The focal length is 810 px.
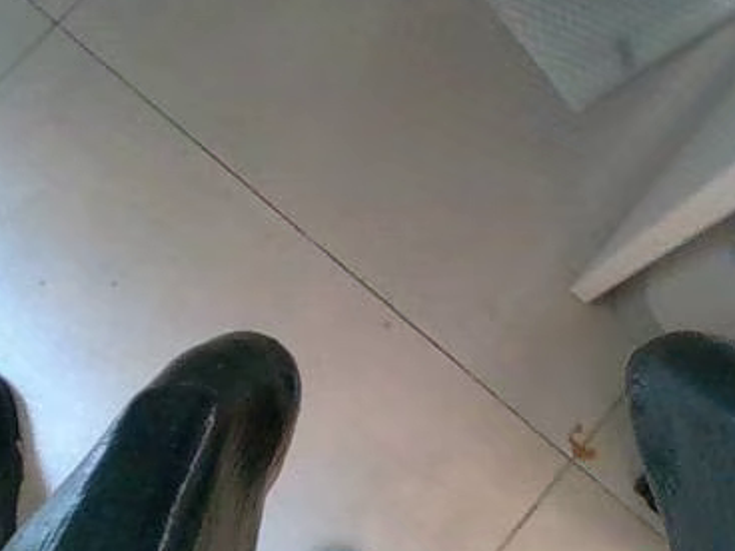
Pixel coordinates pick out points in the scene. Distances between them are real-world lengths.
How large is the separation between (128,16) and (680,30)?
435 mm

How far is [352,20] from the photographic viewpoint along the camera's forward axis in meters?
0.64

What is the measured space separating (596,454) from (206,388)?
582 mm

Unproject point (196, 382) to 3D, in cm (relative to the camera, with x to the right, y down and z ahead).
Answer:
(-1.7, 1.1, 8.1)

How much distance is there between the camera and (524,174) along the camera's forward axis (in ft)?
2.08

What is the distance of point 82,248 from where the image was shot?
63.3cm

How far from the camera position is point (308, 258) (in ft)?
2.07

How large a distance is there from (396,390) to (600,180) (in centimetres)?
22.8

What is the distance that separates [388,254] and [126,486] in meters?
0.57

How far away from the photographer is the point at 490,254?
2.066 ft

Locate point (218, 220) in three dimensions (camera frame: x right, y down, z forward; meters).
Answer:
(-0.115, -0.042, 0.633)

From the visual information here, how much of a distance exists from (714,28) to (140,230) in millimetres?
473

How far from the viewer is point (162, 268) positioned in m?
0.63

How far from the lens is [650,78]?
2.073 ft

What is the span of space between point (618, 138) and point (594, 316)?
0.463ft

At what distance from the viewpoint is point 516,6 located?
2.095ft

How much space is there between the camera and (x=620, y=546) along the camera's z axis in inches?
23.93

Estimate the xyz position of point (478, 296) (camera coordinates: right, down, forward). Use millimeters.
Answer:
(86, 16, 628)
